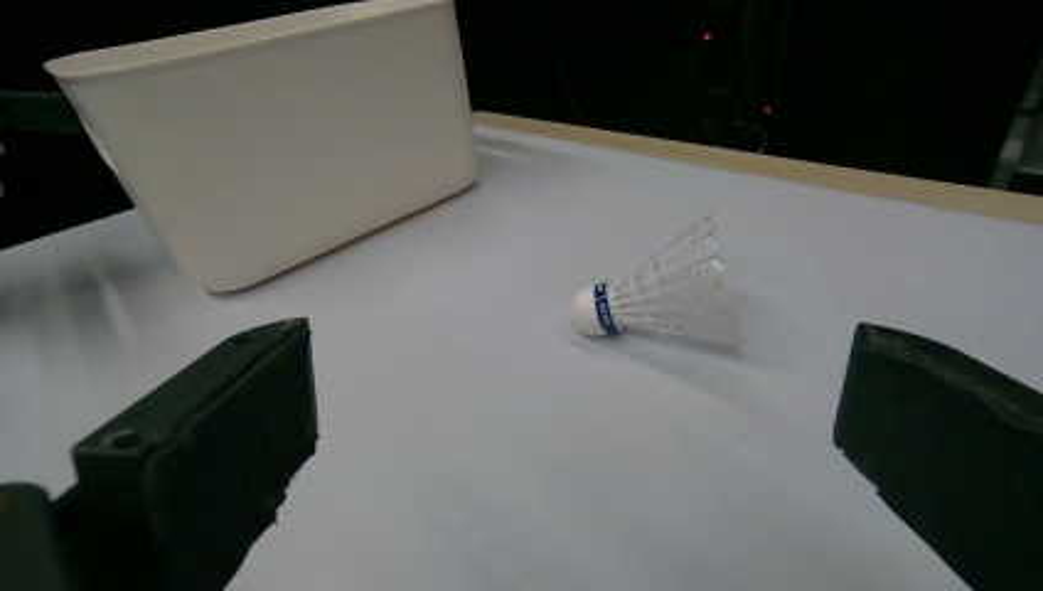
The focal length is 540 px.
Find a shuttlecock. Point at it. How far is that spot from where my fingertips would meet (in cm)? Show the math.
Where the fingertips would meet: pixel (562, 326), depth ≈ 11.2 cm
Shuttlecock: pixel (650, 296), depth ≈ 24.4 cm
Forward = object depth − fingertip depth = 24.4 − 11.2 = 13.2 cm
Right of the fingertips ≈ 5.0 cm
Down from the fingertips ≈ -0.6 cm
Straight-line distance = √(forward² + right² + down²) = √(13.2² + 5.0² + (-0.6)²) = 14.1 cm
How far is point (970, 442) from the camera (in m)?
0.062
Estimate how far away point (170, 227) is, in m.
0.326
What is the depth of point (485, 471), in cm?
21.1
